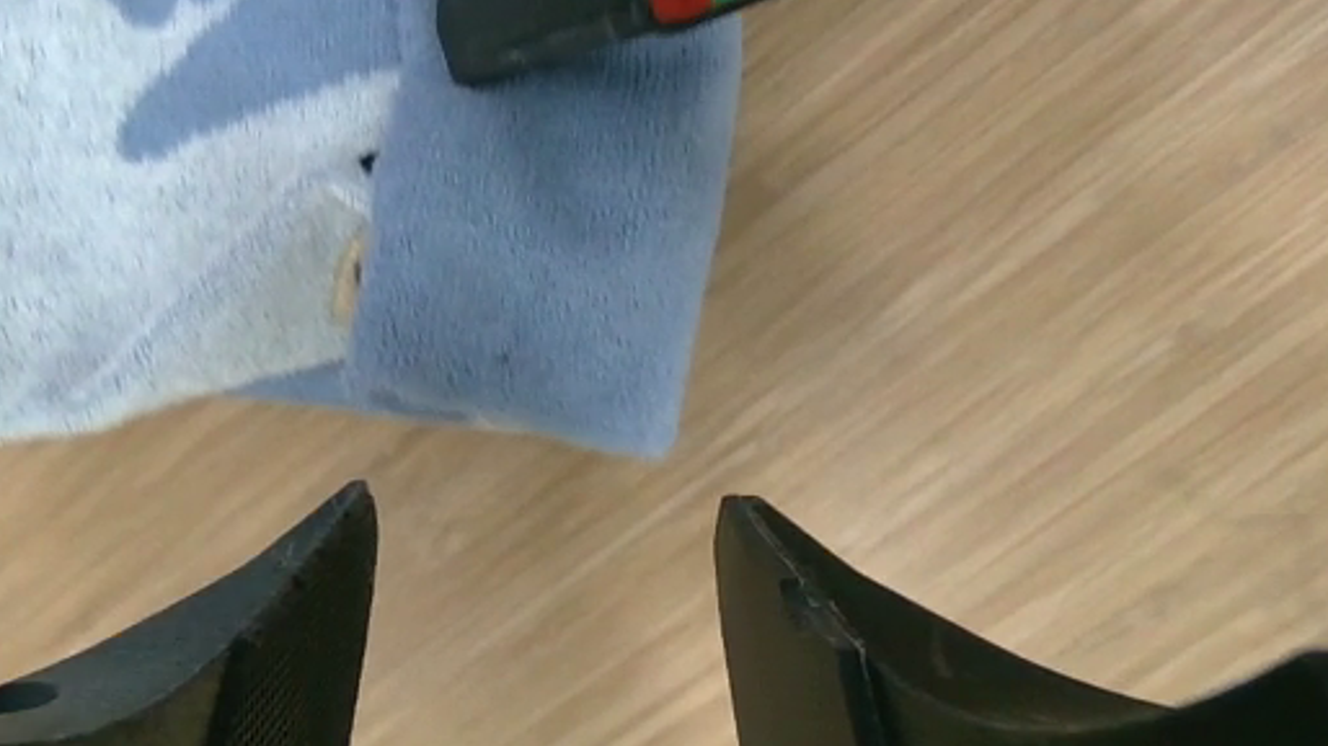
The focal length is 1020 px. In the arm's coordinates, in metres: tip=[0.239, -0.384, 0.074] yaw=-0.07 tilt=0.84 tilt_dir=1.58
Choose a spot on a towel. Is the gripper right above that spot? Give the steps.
Towel: at (166, 156)
Spot straight below the gripper: (585, 473)
Offset right in the image ~ -0.080 m
Offset up in the image ~ 0.063 m
Image right, in the arm's axes = (cos(yaw), sin(yaw)) = (cos(-0.07), sin(-0.07)) = (0.998, -0.070)
Image up, in the arm's axes = (-sin(yaw), cos(yaw)) = (0.070, 0.998)
Move = offset right * image right + offset up * image up = -0.080 * (0.998, -0.070) + 0.063 * (0.070, 0.998) = (-0.075, 0.068) m
Target = tip + move = (0.239, -0.384) + (-0.075, 0.068) = (0.164, -0.316) m
Distance to move = sqrt((-0.075)**2 + 0.068**2) = 0.101 m
Lined up (within 0.02 m)? 0.101 >= 0.02, so no
